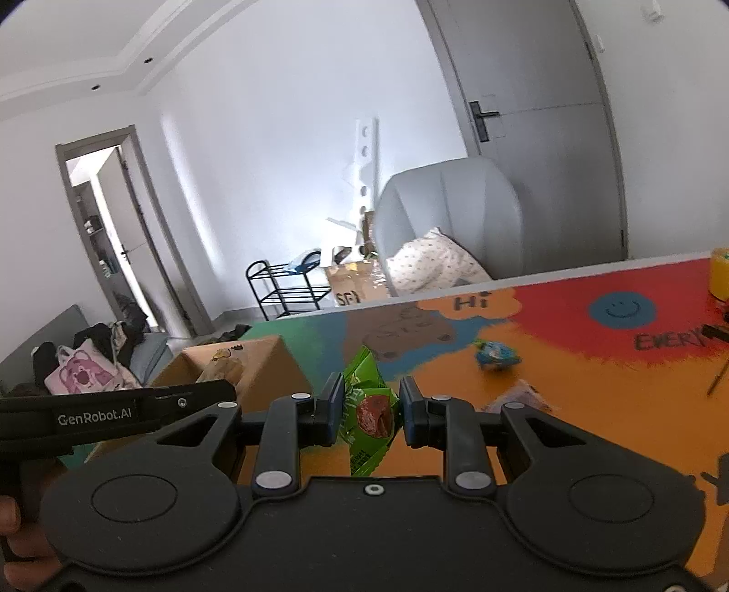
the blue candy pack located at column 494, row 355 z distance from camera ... 0.32 meters
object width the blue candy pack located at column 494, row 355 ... 0.03 meters
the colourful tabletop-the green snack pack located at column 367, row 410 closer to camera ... the green snack pack
